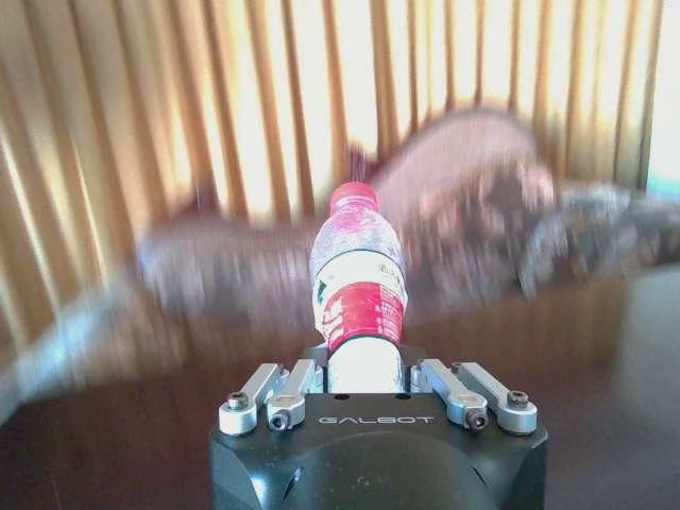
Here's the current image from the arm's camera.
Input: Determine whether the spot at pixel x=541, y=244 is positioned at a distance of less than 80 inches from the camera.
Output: Yep
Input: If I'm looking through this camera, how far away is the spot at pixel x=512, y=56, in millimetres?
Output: 2208 millimetres
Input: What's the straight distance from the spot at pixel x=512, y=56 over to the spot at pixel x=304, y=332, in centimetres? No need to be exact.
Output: 187 centimetres
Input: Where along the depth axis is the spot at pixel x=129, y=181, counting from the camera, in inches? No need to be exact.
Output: 77 inches
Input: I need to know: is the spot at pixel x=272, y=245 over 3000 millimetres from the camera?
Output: Nope
